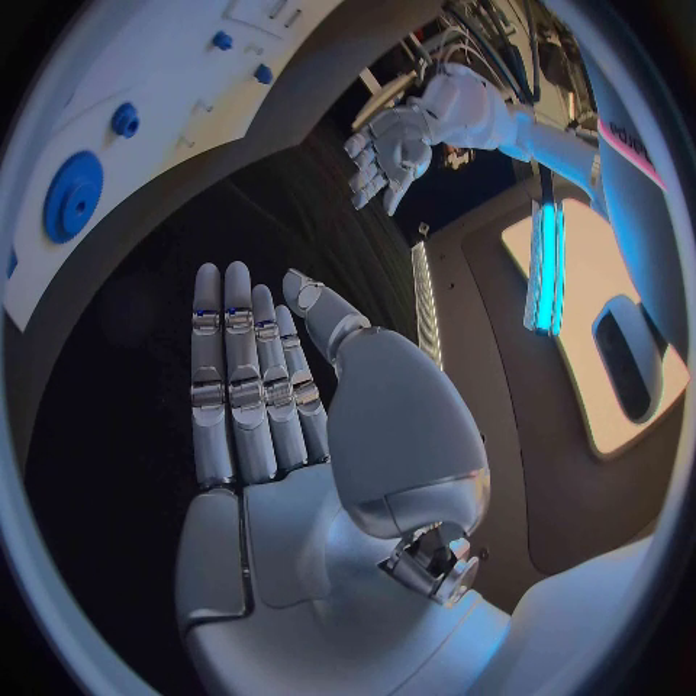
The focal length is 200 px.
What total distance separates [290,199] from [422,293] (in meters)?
1.769

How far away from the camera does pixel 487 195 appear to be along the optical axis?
6.678ft

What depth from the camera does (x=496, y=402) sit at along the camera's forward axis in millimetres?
1091

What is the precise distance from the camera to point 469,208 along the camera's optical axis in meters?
2.316

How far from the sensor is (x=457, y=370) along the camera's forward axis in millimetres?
1461

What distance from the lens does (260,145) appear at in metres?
0.353

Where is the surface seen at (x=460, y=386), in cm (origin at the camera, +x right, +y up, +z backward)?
(92.8, -24.9, -137.0)

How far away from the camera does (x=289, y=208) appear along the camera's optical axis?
2.604 ft

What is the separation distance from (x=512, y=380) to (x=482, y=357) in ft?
1.016

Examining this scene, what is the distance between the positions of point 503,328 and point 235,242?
1828 mm

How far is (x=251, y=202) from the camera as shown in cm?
61.9

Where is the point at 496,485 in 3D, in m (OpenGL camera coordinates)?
(0.929, -0.669, -0.849)

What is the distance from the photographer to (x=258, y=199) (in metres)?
0.652

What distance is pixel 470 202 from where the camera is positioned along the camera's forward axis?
88.52 inches

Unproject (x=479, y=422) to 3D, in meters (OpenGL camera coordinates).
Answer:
(0.946, -0.421, -1.125)
